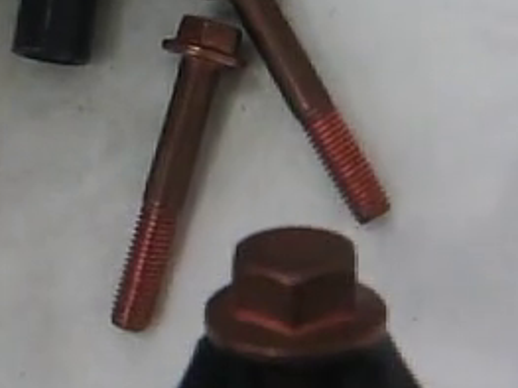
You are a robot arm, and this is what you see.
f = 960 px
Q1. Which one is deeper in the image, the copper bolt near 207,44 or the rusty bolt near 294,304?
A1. The copper bolt is more distant.

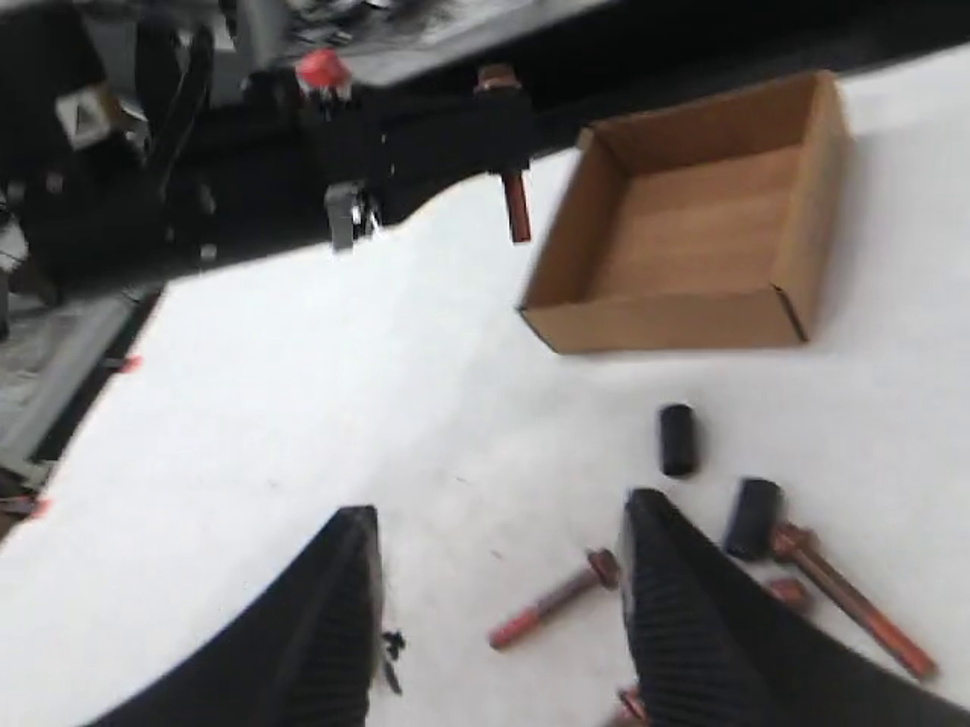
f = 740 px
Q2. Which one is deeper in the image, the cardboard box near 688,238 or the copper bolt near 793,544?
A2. The cardboard box is more distant.

